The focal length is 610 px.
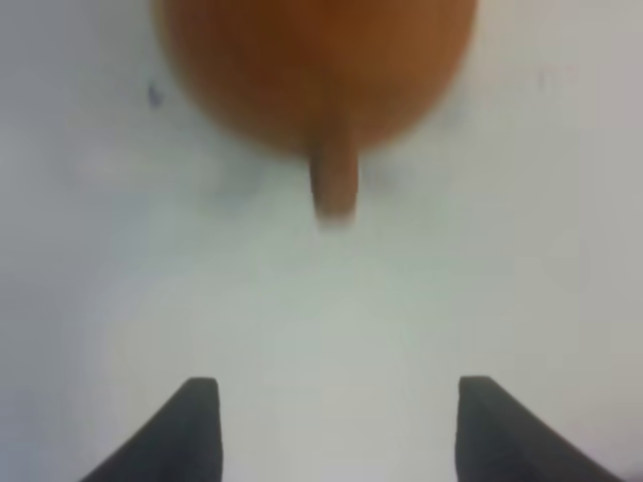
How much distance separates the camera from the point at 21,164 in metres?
0.26

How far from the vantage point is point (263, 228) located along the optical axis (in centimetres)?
27.1

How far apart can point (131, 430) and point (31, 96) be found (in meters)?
0.16

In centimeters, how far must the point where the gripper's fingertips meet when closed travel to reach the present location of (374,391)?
17.9

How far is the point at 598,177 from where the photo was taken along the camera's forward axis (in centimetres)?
28.3

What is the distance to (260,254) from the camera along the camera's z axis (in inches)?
10.79

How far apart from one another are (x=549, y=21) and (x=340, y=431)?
211mm

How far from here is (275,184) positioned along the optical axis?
26.6 centimetres

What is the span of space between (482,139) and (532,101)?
27 mm

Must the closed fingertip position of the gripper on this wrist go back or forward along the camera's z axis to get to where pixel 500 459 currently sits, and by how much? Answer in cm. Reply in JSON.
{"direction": "back", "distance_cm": 2.7}

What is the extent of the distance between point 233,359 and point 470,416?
19.1cm

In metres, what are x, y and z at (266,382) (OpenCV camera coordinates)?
(-0.029, 0.066, 0.291)

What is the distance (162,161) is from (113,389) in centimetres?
11.0

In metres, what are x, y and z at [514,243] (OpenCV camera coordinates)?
(0.088, -0.001, 0.287)

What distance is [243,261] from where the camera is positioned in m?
0.27

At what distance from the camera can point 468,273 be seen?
0.944ft

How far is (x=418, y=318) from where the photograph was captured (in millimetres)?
290

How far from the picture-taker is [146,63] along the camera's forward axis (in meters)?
0.25

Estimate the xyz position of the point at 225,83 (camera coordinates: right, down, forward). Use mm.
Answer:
(-40, -64, 244)

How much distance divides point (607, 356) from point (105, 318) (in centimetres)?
24.2

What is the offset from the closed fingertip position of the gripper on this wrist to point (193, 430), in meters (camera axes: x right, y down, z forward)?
(-0.025, 0.000, -0.024)

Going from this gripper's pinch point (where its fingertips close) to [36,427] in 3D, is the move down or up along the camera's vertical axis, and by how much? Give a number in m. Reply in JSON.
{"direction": "down", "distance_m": 0.055}
